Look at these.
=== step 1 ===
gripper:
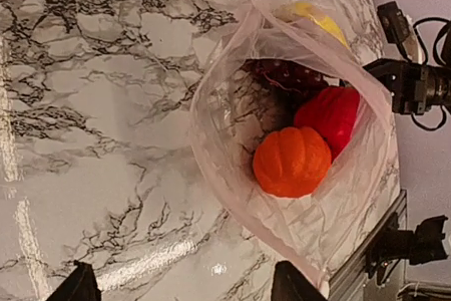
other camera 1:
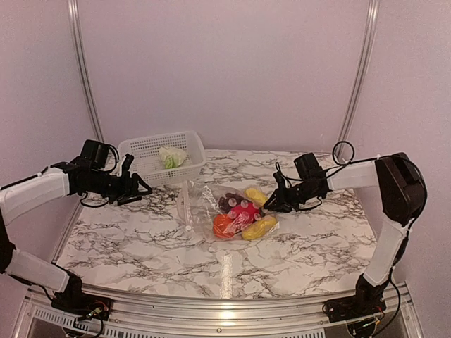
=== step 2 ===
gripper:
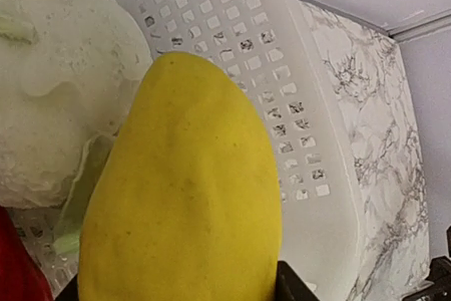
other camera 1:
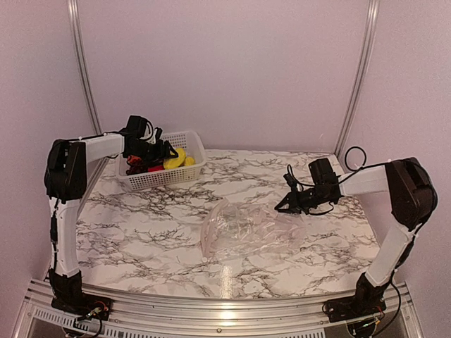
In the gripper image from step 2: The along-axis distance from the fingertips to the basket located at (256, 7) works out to 118 millimetres.
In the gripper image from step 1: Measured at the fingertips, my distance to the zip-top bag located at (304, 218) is 345 millimetres.
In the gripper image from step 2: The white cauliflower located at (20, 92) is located 78 millimetres from the end effector's fingertips.
